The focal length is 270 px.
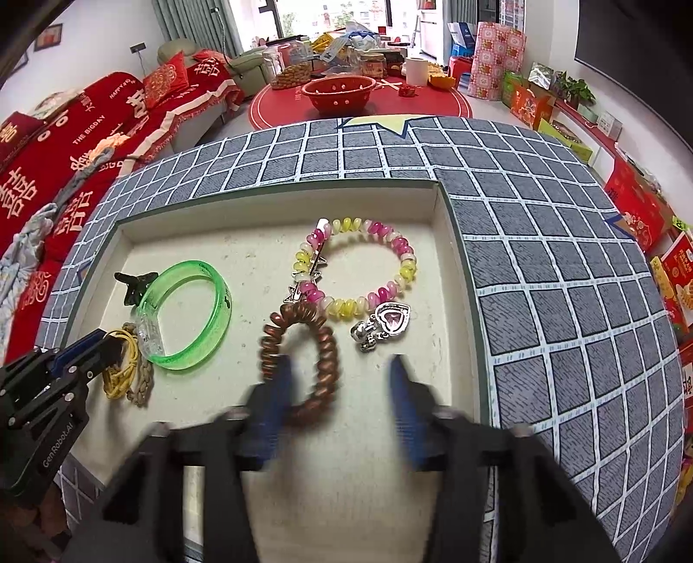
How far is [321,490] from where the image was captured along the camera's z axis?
0.339ft

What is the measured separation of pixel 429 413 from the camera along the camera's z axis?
7.9cm

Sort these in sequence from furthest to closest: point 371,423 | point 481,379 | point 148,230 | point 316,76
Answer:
point 316,76
point 148,230
point 371,423
point 481,379

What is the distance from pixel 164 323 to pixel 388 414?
158mm

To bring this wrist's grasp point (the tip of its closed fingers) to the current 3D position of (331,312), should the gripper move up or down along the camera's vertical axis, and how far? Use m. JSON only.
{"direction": "up", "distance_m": 0.028}

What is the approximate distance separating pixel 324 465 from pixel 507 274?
0.156m

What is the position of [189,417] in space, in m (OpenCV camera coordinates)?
(-0.087, 0.071, 0.125)

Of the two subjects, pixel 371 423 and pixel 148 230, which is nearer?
pixel 371 423

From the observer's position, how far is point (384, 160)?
0.728 ft

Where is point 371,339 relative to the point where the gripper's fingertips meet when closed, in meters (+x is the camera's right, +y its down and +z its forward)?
(0.016, -0.014, 0.007)

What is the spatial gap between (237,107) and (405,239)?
230.5cm

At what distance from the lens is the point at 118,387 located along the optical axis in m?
0.131

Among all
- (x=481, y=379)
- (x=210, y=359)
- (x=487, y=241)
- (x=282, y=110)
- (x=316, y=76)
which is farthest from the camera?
(x=316, y=76)

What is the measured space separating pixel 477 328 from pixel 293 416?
9.3 cm

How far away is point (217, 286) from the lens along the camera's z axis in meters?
0.152

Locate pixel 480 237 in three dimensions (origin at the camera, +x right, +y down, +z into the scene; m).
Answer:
(0.100, -0.041, 0.167)

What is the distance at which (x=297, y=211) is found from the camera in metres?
0.176

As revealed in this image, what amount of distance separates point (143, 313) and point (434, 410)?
0.596 feet

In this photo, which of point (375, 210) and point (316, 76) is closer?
point (375, 210)

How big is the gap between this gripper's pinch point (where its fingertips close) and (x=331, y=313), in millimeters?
31

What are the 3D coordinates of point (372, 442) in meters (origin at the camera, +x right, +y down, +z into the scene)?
(0.016, 0.070, 0.113)

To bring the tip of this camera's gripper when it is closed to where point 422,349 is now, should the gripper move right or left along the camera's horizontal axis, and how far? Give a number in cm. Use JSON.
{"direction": "right", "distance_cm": 4.3}

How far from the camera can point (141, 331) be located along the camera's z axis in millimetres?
139

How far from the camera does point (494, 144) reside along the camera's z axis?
0.228 meters

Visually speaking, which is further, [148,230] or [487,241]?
[148,230]

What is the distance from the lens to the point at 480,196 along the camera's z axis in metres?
0.188

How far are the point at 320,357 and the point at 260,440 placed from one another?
60 mm
